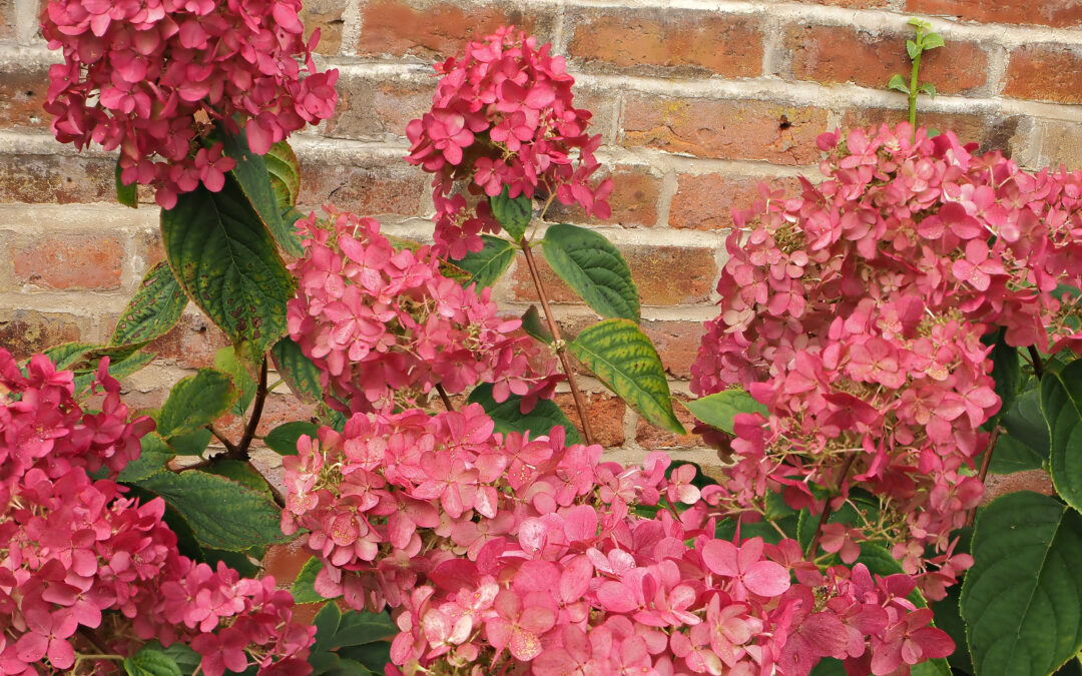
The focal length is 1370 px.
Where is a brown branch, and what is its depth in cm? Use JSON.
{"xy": [559, 343], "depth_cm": 115.5}
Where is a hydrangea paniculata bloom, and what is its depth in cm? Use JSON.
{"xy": [403, 321], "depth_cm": 97.3}
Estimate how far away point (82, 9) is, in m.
1.000
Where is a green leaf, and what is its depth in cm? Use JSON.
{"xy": [228, 265], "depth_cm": 112.1}
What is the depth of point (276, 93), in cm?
107.6
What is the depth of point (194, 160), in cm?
108.5
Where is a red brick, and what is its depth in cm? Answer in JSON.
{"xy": [880, 59], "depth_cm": 154.2}
